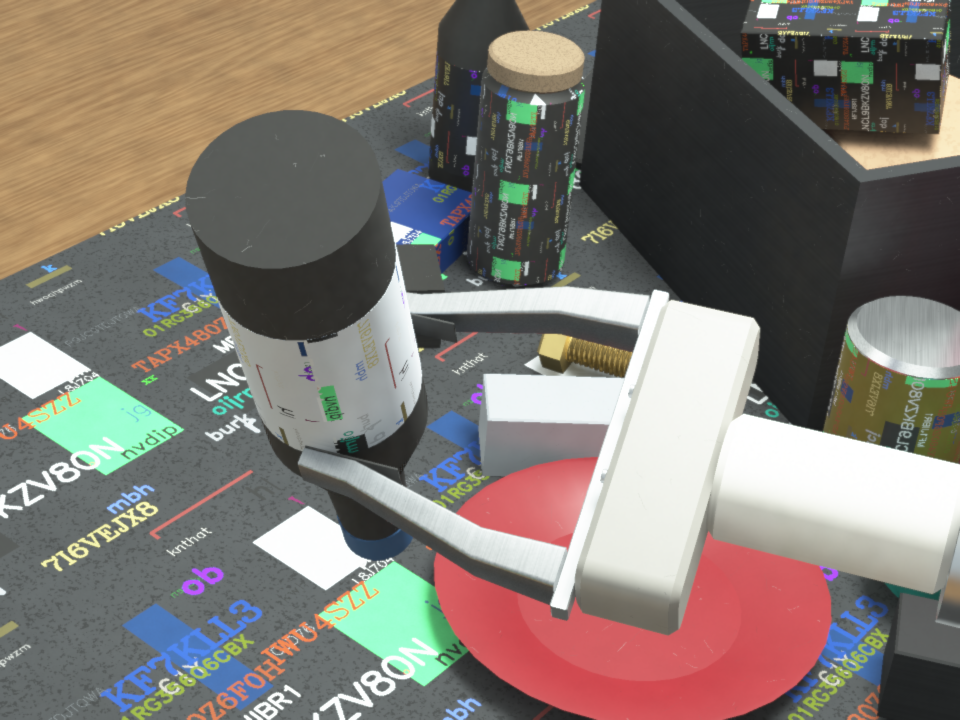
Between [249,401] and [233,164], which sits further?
[249,401]

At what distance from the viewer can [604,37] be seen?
123.8 centimetres

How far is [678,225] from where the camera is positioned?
1189 mm

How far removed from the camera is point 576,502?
3.325ft

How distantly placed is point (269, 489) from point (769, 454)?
451 mm

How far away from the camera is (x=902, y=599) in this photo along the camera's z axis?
3.013 feet

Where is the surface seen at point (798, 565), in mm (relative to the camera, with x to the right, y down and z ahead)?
(164, 106, 977)

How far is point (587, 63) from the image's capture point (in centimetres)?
146.9

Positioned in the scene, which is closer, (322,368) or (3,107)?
(322,368)

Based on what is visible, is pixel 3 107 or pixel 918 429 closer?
pixel 918 429

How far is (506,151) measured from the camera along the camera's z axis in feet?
3.743

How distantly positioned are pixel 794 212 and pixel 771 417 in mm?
125

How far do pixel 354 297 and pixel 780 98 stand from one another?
1.773 feet

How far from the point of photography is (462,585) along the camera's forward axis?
37.27 inches

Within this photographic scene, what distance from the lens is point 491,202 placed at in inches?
45.90

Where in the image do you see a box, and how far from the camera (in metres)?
(854, 60), 1.157 metres

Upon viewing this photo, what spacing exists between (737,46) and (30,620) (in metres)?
0.634

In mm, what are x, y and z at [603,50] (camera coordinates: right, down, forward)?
(81, -203, 1243)

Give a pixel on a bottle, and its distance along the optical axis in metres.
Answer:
[313, 297], 0.575 metres
